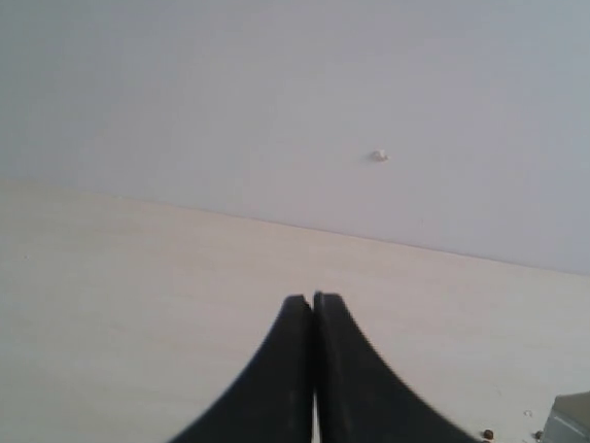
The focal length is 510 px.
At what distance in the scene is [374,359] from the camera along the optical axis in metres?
0.09

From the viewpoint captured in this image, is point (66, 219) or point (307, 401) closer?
point (307, 401)

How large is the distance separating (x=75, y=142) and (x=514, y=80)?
1.959 ft

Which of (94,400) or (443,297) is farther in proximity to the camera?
(443,297)

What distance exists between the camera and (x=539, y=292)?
0.71 metres

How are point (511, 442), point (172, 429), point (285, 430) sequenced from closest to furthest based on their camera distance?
point (285, 430), point (172, 429), point (511, 442)

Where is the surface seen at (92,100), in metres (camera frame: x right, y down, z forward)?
(-0.268, -0.160, 0.674)

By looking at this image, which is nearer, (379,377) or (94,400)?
(379,377)

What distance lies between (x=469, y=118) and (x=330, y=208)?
231mm

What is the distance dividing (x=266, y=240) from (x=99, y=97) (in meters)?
0.29

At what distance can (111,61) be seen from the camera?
0.65 meters

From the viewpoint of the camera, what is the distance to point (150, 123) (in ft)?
2.26

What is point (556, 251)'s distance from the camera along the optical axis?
77.9 cm

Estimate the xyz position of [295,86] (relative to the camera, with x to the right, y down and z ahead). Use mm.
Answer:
(0, -180, 665)

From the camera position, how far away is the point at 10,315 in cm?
46.9

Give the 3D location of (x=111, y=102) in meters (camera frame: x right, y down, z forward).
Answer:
(-0.243, -0.158, 0.676)

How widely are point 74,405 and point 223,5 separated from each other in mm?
470

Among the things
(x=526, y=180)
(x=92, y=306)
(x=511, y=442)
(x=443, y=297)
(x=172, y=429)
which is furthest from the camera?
(x=526, y=180)

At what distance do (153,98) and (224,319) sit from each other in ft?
1.07

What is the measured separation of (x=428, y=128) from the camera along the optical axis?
69.2 cm

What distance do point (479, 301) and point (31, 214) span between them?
1.886 feet

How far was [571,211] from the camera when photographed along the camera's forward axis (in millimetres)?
749

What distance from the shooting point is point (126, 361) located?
44.2 cm
